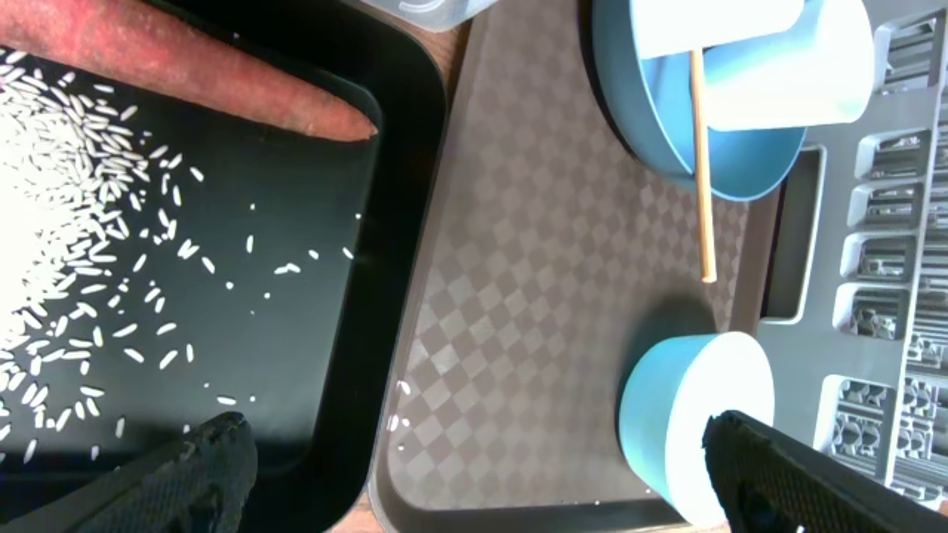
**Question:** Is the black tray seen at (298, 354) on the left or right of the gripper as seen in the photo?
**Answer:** left

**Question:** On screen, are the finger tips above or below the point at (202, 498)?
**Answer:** above

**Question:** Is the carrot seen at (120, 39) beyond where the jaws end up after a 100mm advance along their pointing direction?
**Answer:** no

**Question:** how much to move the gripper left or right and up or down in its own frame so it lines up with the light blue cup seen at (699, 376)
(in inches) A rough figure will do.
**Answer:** right 5in, then down 4in

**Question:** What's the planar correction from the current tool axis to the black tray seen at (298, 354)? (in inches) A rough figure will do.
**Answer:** left 3in, then down 2in

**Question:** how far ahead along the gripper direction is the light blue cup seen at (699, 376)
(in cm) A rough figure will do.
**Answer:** 15cm

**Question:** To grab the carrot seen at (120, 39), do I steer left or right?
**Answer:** left

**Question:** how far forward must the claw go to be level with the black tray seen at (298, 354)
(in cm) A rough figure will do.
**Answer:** 9cm

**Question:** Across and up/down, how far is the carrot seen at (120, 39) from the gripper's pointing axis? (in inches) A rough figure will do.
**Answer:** left 4in, then up 3in

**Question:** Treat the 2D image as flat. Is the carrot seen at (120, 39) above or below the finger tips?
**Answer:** above

